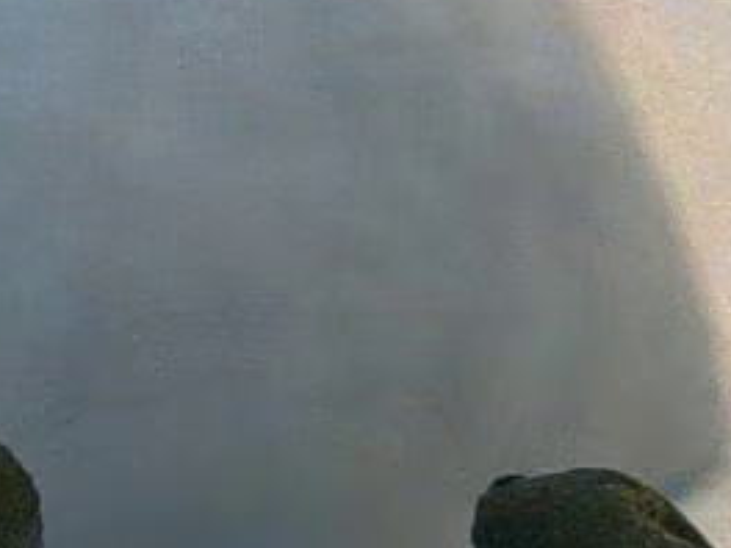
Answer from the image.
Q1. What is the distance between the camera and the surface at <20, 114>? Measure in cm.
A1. Looks like 18.3 centimetres.

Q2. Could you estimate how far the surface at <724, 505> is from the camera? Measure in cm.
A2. Around 32.4 centimetres.

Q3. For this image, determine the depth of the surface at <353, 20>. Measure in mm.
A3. 233 millimetres or so.

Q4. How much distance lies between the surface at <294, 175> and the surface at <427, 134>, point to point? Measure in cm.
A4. Looks like 3.3 centimetres.

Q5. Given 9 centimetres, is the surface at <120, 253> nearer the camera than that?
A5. no

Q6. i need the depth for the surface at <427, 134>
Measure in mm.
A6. About 231 millimetres.

